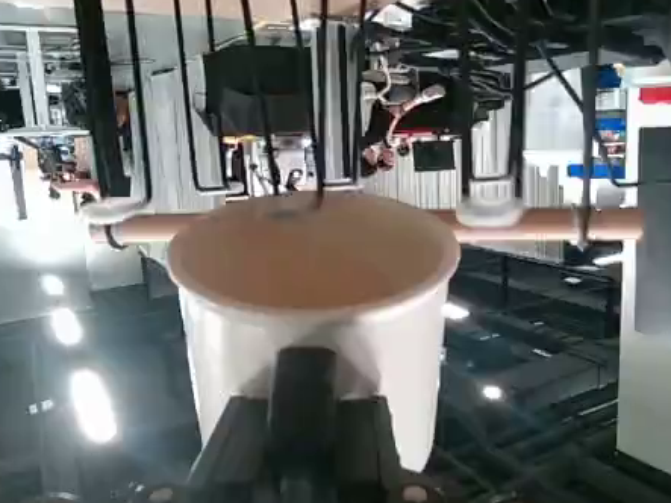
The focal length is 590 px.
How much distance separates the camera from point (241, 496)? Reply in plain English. The z-distance from the camera to point (241, 496) is 0.11 meters.
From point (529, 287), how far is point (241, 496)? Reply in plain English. As the crow flies, point (529, 287) to point (241, 496) is 6.84 meters.
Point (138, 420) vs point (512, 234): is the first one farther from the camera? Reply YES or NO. YES
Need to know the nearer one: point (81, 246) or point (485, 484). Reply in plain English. Of the two, point (81, 246) and point (485, 484), the one nearest the camera is point (485, 484).
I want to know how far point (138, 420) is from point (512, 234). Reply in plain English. The straight-line distance between point (138, 420) and point (512, 234) is 5.56 meters.
